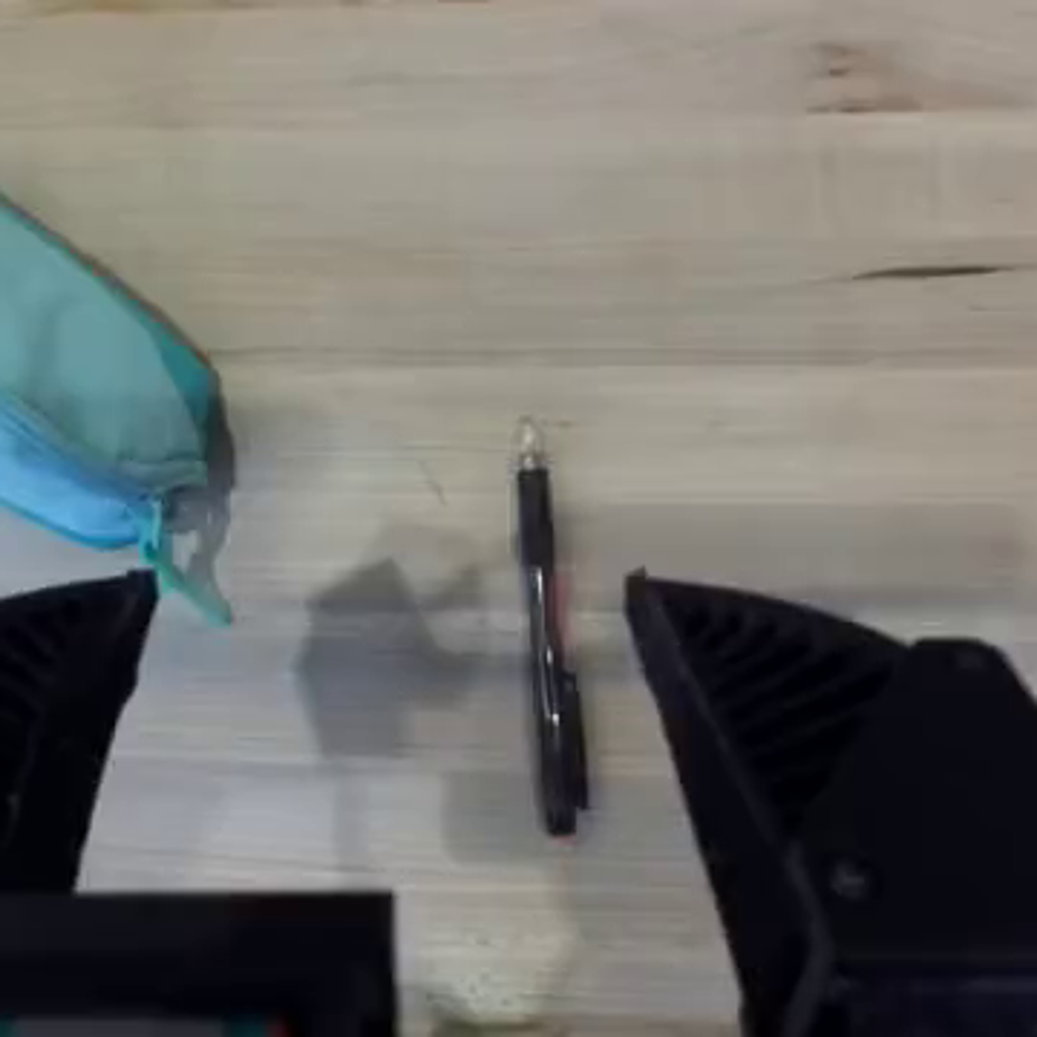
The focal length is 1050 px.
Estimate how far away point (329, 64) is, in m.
0.397
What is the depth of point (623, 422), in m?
0.379
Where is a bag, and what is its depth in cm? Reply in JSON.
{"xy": [18, 364], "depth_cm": 31.5}
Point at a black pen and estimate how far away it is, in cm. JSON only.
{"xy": [551, 678], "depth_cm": 36.9}
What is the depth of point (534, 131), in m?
0.388
